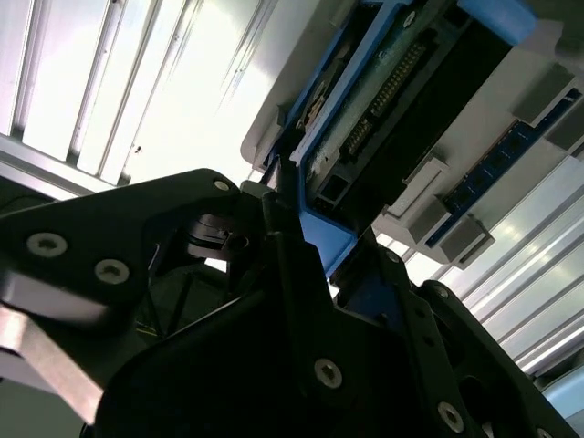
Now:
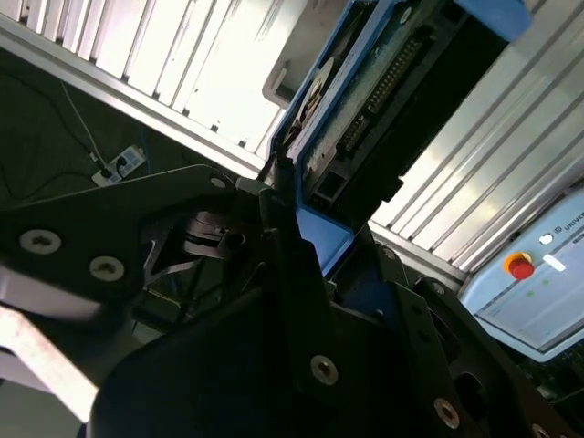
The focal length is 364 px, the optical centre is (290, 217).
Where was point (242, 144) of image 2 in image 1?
hidden
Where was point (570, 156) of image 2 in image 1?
out of view
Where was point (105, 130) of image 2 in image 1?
hidden
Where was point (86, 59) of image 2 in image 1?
out of view
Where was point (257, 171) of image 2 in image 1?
hidden
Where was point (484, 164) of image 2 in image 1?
[578, 247]
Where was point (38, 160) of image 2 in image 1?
out of view
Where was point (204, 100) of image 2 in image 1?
[151, 166]
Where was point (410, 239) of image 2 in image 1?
hidden
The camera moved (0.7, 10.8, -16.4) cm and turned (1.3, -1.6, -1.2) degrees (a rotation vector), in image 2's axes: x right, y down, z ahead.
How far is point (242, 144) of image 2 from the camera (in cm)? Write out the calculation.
In image 1: hidden, so can't triangulate
Depth by eye ≈ 47.4 cm
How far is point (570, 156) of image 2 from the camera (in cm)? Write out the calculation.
In image 1: out of view, so can't triangulate
Depth by eye ≈ 46.2 cm
